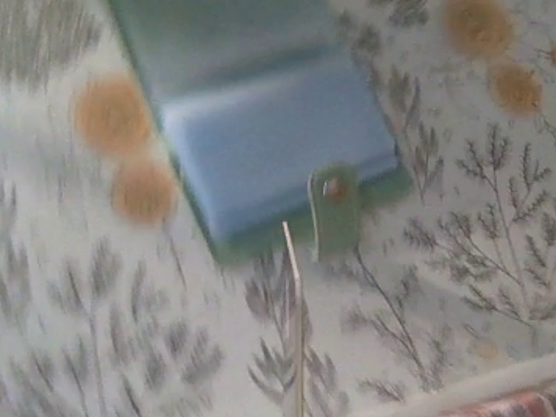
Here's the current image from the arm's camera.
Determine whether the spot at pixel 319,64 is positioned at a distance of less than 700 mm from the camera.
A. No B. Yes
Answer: B
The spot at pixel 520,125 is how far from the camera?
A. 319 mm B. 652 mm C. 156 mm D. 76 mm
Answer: A
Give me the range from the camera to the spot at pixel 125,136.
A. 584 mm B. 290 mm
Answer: B
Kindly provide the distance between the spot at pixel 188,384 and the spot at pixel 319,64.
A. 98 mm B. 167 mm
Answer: B
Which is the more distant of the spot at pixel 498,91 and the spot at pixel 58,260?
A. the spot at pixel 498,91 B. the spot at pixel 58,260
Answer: A
